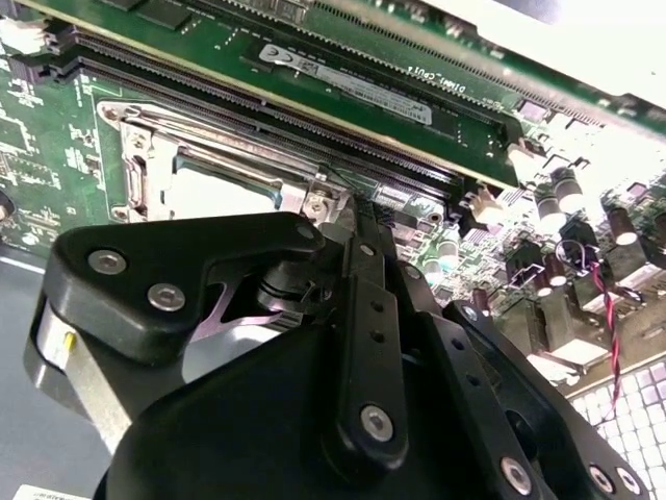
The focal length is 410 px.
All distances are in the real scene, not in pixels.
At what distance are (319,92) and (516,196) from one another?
67 mm

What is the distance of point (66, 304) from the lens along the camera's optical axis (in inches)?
2.73

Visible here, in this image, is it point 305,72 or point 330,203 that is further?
point 330,203

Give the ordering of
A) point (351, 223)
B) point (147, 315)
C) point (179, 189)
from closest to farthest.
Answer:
point (147, 315)
point (351, 223)
point (179, 189)

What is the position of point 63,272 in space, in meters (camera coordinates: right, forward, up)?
(-0.044, 0.068, -0.004)

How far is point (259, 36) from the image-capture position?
111 millimetres

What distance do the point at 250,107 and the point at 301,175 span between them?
30 millimetres

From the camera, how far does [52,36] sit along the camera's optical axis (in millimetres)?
115

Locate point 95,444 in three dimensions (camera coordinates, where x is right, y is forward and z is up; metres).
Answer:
(-0.108, 0.187, -0.090)

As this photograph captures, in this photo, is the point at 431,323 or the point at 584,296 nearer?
the point at 431,323

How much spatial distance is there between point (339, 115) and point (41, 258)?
21.4 centimetres

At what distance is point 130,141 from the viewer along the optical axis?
149mm

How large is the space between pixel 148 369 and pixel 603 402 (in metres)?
0.168

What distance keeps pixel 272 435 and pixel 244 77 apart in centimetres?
7.8

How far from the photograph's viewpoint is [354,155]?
0.141 metres

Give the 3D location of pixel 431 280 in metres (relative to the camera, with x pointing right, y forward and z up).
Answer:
(0.043, 0.177, -0.014)

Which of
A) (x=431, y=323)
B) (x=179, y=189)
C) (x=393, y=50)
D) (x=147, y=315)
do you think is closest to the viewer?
(x=147, y=315)

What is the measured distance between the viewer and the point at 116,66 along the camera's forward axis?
0.430 feet

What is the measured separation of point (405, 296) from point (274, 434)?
0.059 meters

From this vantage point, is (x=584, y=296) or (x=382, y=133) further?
(x=584, y=296)

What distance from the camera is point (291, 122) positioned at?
0.454 feet

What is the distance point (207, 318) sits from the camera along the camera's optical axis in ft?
0.309

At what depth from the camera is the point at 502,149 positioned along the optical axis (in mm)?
114
